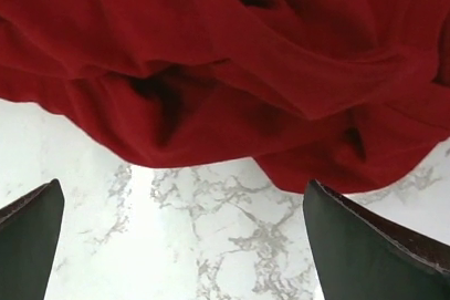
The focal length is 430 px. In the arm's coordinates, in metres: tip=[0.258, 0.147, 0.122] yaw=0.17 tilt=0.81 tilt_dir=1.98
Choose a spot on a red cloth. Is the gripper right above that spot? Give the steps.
Red cloth: pixel (311, 38)
Going straight down, the gripper lands at: (221, 159)
Error right in the picture ≈ 0.044 m
Error up in the picture ≈ 0.061 m
Picture right, in the arm's axes = (cos(yaw), sin(yaw)) = (cos(0.17), sin(0.17)) = (0.986, 0.169)
Picture up, in the arm's axes = (-sin(yaw), cos(yaw)) = (-0.169, 0.986)
Move = error right × picture right + error up × picture up = 0.044 × (0.986, 0.169) + 0.061 × (-0.169, 0.986) = (0.033, 0.068) m
Goal = tip + move = (0.258, 0.147) + (0.033, 0.068) = (0.291, 0.215) m
Distance to move = √(0.033² + 0.068²) = 0.076 m
Lined up (within 0.02 m)? 0.076 ≥ 0.02, so no
